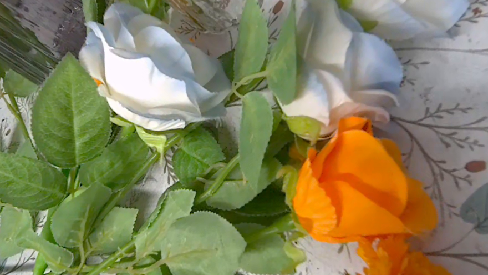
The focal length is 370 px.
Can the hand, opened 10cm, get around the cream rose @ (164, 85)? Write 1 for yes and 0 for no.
1
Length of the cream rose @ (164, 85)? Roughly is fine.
~8cm
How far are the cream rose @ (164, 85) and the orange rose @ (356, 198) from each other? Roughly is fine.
~10cm
